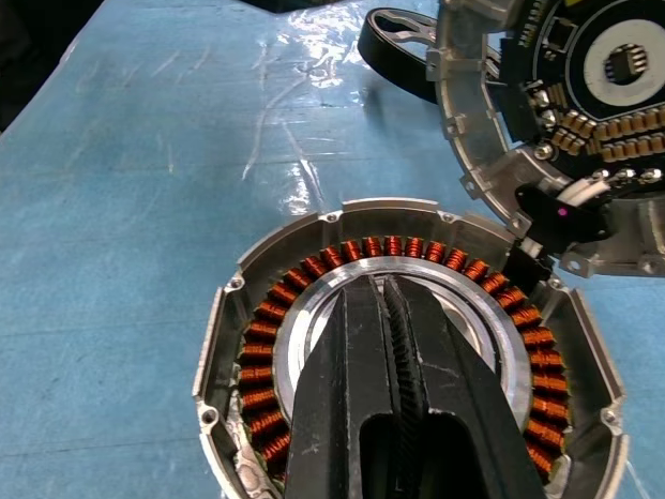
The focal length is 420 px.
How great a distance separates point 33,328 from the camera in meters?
0.137

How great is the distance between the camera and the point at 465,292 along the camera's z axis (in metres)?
0.110

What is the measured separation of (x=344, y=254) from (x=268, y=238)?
2.3 cm

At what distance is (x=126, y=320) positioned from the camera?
0.455ft

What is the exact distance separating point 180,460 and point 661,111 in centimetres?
13.7

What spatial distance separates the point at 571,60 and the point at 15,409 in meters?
0.170

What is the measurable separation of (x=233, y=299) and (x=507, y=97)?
0.087 meters

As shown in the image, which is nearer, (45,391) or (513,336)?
(513,336)

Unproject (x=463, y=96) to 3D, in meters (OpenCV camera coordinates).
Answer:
(0.034, -0.040, 0.111)

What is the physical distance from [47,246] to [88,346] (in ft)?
0.173

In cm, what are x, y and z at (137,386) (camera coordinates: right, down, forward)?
(-5.8, 4.1, 12.5)

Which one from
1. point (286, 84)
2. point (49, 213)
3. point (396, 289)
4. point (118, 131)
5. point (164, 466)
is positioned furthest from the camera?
point (286, 84)

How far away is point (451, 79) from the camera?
4.33 inches

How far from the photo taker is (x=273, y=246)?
12.3cm

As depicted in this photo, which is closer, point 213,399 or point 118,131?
point 213,399

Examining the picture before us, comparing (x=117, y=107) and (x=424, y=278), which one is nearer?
(x=424, y=278)

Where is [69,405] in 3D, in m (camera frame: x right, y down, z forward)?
(-0.077, 0.045, 0.121)

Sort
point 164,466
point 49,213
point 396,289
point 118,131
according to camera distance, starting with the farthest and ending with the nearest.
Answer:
1. point 118,131
2. point 49,213
3. point 164,466
4. point 396,289

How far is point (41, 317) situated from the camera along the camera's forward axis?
13.9 cm

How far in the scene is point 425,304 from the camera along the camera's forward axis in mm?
81

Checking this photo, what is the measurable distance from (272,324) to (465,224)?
0.062 meters

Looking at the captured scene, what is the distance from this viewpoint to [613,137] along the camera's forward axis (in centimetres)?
8.9

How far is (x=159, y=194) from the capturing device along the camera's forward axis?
0.179 m
